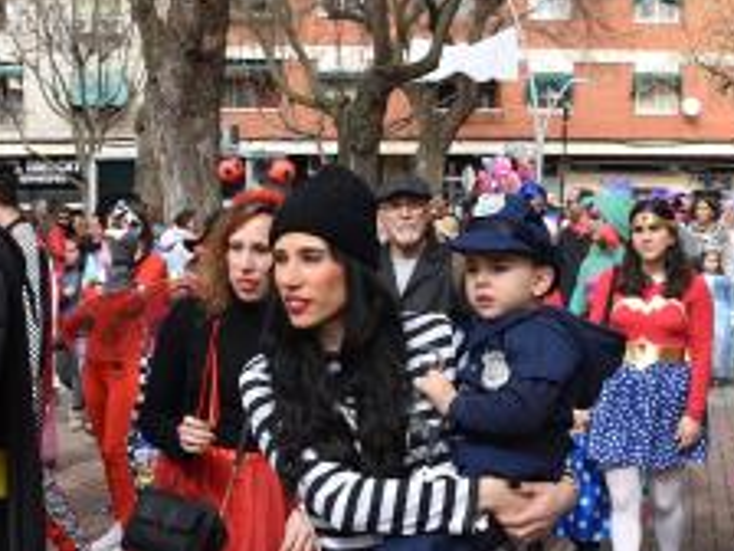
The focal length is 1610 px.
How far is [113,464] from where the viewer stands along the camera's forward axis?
6.82 metres

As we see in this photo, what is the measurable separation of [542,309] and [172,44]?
11.6m

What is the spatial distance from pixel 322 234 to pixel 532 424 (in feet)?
1.84

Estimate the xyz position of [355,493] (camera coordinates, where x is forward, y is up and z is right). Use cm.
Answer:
(318, -43, -2)

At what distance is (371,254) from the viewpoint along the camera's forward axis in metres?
3.35

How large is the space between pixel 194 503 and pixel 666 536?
12.8 ft

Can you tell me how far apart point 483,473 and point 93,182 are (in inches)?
1677

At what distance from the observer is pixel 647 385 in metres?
7.34

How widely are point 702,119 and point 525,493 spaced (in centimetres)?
5406

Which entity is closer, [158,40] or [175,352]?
[175,352]

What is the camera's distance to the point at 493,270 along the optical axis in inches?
133

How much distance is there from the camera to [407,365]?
3.30m

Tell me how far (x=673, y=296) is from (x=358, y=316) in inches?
179

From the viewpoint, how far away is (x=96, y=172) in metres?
47.6

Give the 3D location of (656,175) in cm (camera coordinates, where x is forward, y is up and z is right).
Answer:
(5614, 339, 990)

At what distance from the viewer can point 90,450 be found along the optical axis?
12.8m

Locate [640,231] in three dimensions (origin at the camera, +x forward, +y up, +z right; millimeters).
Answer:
(7517, 200, 1254)

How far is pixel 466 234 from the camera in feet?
11.3

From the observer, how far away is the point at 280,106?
5107 centimetres
